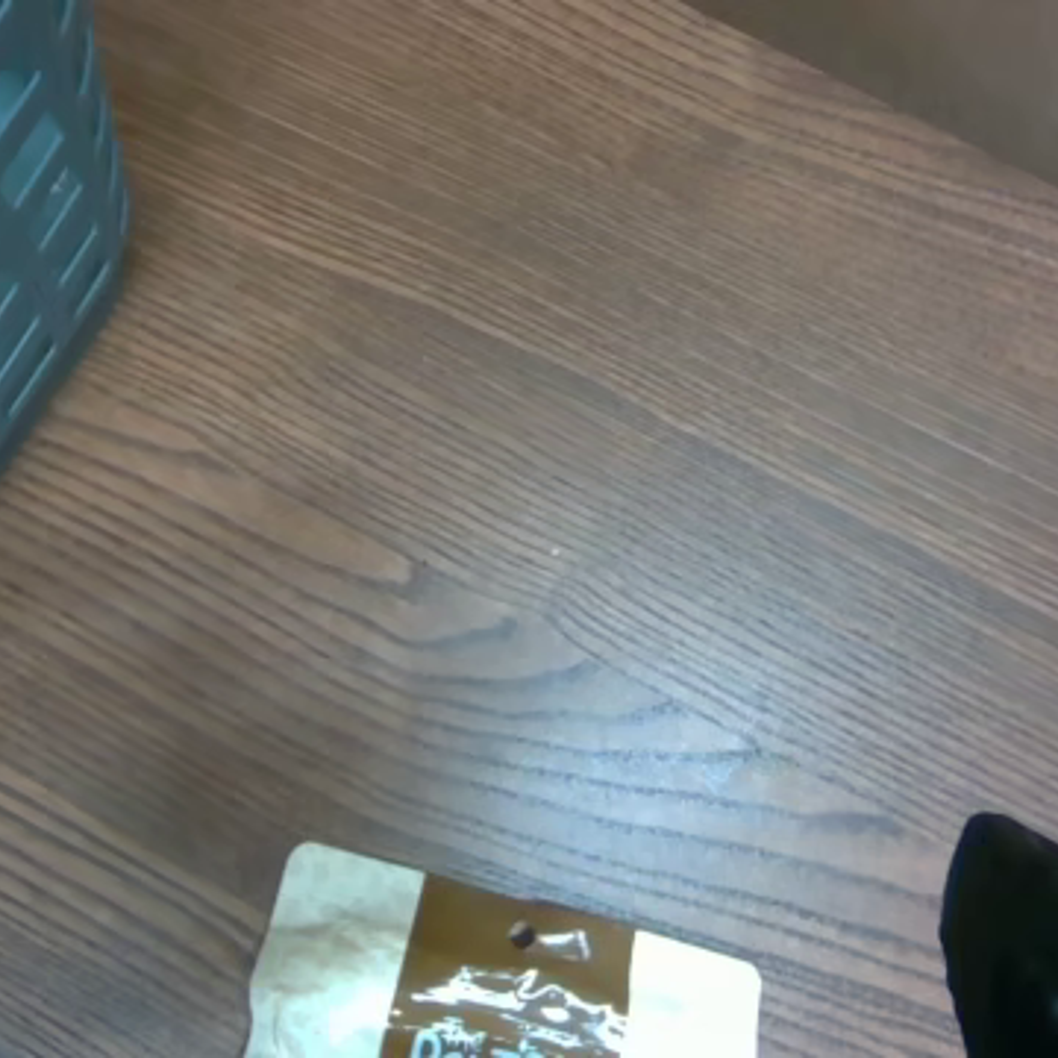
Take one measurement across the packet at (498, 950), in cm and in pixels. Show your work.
Actual span ≈ 14.1 cm
Edge pixels: (263, 950), (706, 950)
Span in the image = 706 − 263 = 443 px
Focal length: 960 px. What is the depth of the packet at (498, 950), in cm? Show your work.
Distance from the camera = focal length × actual span ÷ span in the image = 960 × 14.1 ÷ 443 = 30.6 cm
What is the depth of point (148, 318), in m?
0.343
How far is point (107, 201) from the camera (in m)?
0.291
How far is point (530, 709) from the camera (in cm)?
32.1
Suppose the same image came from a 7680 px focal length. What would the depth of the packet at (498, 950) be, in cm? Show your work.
Distance from the camera = focal length × actual span ÷ span in the image = 7680 × 14.1 ÷ 443 = 244.4 cm
